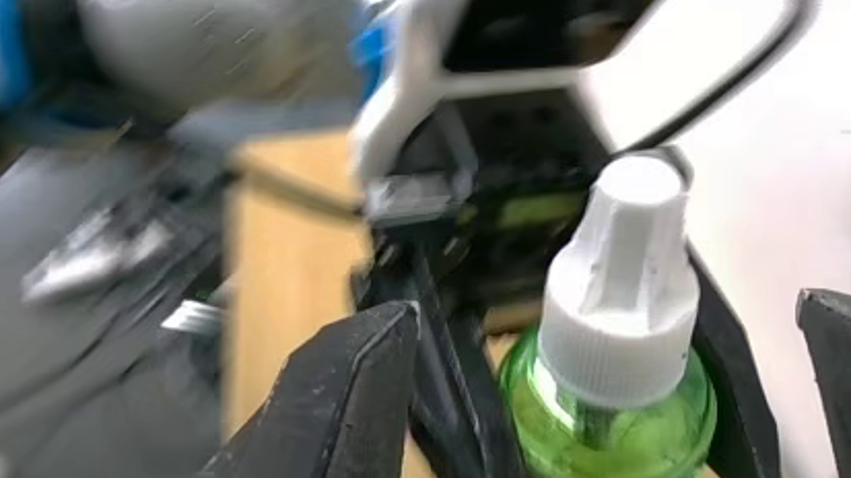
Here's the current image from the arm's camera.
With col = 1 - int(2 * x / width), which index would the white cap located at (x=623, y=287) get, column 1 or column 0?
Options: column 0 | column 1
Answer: column 0
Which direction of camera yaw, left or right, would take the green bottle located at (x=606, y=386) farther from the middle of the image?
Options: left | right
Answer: left
